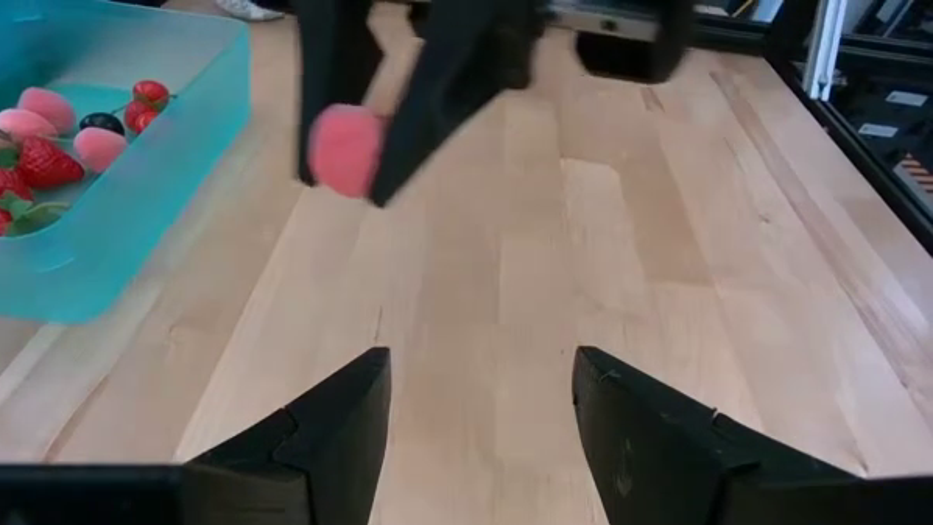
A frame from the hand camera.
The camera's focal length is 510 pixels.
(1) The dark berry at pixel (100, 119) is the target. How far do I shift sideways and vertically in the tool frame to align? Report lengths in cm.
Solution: left 24.8 cm, up 4.6 cm
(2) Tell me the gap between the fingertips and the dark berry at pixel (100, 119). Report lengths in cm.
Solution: approx 37.0 cm
